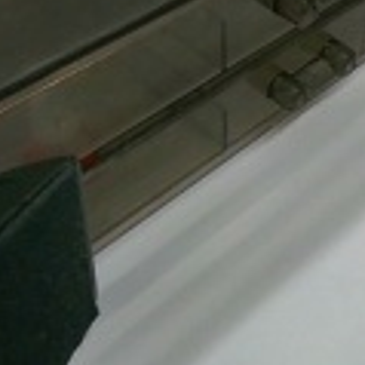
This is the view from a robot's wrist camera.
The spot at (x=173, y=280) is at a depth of 20.0 cm.
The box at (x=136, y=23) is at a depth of 16.5 cm.
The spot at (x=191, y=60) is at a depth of 18.6 cm.
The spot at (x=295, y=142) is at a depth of 23.2 cm.
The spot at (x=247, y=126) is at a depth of 22.4 cm.
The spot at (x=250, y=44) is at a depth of 19.9 cm.
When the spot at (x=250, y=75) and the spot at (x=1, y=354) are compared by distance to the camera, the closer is the spot at (x=1, y=354).
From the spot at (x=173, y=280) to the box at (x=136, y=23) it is 7.6 cm.
